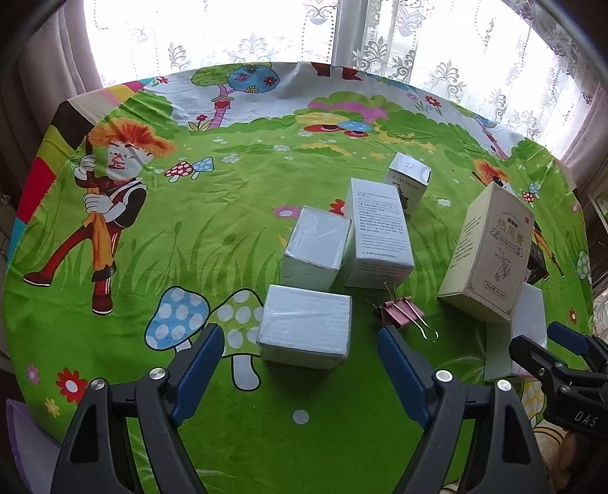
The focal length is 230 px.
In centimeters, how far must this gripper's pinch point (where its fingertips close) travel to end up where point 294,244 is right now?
4.6

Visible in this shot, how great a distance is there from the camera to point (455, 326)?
0.508 feet

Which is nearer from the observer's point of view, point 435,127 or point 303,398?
point 303,398

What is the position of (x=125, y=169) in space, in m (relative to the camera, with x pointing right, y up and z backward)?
(-0.214, 0.115, -0.212)

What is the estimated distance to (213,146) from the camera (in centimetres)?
26.5

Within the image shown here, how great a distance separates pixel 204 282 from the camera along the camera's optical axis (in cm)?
16.4

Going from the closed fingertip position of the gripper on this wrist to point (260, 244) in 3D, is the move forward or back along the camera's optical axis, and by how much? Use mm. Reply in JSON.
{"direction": "forward", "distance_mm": 54}

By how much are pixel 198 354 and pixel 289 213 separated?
0.488 feet

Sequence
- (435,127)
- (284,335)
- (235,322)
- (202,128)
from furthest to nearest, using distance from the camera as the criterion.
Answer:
(435,127), (202,128), (235,322), (284,335)

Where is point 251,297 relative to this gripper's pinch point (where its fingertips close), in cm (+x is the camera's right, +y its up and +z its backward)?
(-3.3, 1.1, -3.0)

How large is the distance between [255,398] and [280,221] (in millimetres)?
141

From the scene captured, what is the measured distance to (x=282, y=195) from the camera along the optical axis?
0.217 meters

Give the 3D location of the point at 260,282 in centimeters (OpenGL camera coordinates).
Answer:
(-2.8, -1.4, -16.7)

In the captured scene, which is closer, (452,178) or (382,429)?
(382,429)

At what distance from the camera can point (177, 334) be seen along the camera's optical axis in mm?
140

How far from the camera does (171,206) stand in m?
0.205

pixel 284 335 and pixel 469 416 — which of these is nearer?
pixel 469 416

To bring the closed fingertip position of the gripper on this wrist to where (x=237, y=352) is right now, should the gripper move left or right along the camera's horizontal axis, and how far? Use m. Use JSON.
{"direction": "left", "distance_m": 0.039}

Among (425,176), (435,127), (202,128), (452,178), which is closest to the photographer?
(425,176)

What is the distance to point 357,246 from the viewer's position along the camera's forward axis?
0.476 feet

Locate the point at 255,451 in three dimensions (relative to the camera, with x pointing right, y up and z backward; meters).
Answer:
(-0.027, -0.114, -0.106)

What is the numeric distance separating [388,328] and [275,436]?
0.093 metres

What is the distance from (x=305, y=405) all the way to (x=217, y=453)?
0.218ft

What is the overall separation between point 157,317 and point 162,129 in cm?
28.9

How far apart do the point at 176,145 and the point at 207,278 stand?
0.750ft

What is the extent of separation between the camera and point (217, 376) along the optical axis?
0.424 ft

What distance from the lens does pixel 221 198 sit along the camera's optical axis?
0.212 meters
